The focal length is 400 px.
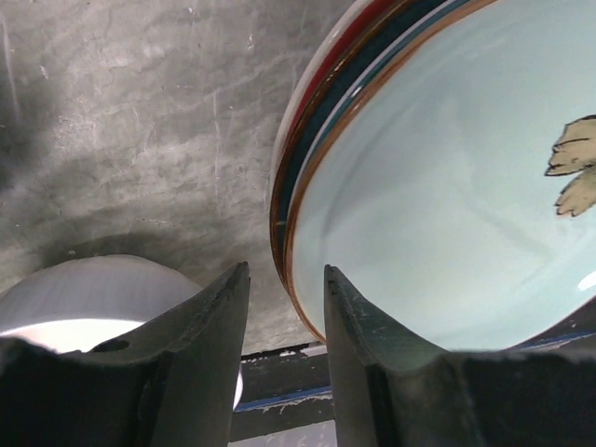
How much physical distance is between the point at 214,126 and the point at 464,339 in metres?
0.177

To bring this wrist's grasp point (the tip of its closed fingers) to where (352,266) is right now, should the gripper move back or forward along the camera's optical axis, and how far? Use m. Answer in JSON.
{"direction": "forward", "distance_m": 0.031}

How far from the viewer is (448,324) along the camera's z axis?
0.221 meters

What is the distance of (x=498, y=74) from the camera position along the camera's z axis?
13.4 centimetres

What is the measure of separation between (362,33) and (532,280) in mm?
165

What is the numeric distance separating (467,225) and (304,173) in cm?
9.2

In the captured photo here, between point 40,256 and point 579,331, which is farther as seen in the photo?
point 579,331

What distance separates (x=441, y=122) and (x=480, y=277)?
10.0cm

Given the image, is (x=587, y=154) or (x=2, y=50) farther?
(x=587, y=154)

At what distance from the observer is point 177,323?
88 millimetres

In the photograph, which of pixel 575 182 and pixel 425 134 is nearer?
pixel 425 134

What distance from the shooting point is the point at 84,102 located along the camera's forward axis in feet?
0.510

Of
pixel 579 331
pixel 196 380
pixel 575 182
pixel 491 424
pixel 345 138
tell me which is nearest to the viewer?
pixel 491 424

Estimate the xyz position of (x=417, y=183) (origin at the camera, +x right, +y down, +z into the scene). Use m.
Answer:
(0.048, -0.016, 0.163)

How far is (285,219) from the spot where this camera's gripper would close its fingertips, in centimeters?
2.0

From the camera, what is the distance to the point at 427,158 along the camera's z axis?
154mm

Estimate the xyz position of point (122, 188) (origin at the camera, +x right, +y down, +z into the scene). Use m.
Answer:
(-0.079, -0.016, 0.182)

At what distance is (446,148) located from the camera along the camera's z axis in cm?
15.4

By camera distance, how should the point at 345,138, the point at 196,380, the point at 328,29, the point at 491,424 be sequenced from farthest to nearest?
the point at 328,29 → the point at 345,138 → the point at 196,380 → the point at 491,424

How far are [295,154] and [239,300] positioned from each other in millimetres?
53

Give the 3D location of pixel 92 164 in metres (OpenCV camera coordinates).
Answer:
(-0.088, -0.025, 0.172)

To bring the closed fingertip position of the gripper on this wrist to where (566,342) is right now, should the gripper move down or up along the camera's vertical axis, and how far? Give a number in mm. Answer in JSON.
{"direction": "down", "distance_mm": 90}

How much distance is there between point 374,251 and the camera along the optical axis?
181 millimetres

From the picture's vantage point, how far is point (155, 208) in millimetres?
192

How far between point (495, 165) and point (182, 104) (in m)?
0.131

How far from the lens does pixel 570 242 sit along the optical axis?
0.667 feet

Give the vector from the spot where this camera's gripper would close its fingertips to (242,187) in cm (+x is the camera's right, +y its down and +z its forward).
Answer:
(-2.2, -3.6, 4.5)
